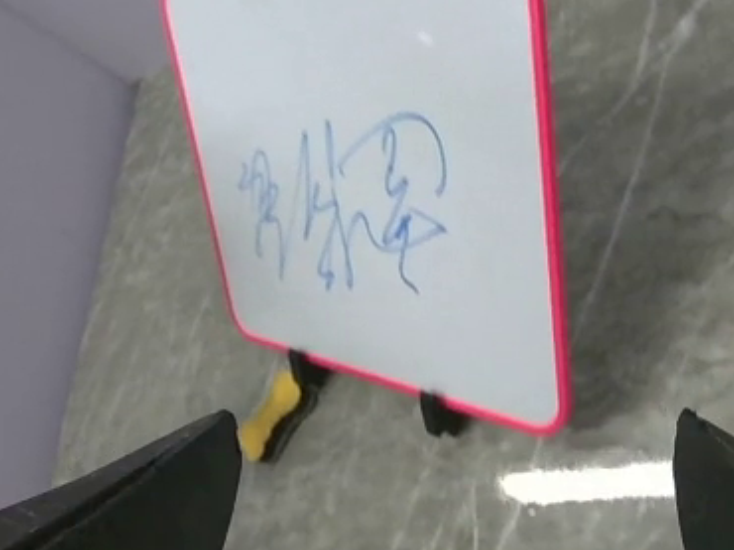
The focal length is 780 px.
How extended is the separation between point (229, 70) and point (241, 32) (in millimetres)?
33

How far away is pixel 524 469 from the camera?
460 millimetres

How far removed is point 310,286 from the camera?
56.8 centimetres

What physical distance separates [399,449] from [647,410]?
0.614 feet

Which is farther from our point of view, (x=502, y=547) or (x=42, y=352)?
(x=42, y=352)

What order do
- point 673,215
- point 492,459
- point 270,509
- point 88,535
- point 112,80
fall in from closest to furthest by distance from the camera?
1. point 88,535
2. point 673,215
3. point 492,459
4. point 270,509
5. point 112,80

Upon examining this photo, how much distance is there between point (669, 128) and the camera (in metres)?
0.472

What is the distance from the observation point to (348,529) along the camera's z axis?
54.7 cm

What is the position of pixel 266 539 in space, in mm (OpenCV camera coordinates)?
(-77, 205, 605)

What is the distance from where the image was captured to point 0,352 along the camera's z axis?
3.016ft

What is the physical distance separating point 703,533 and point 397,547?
0.417m

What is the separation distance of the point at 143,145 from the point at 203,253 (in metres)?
0.258

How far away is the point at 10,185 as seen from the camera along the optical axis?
38.28 inches

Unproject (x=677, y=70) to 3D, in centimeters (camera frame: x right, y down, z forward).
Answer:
(19.7, -13.0, 48.3)

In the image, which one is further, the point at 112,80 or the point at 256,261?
the point at 112,80

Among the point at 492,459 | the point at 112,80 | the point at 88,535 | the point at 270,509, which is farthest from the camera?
the point at 112,80

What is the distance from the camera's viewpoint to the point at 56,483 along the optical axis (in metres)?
0.879

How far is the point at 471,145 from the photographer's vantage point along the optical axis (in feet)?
1.343

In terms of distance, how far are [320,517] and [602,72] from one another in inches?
14.73

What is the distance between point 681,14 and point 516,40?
0.195 meters

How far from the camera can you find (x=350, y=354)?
553 millimetres

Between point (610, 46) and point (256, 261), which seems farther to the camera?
point (256, 261)

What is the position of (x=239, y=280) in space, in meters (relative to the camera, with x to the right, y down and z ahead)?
(-0.100, 0.006, 0.646)
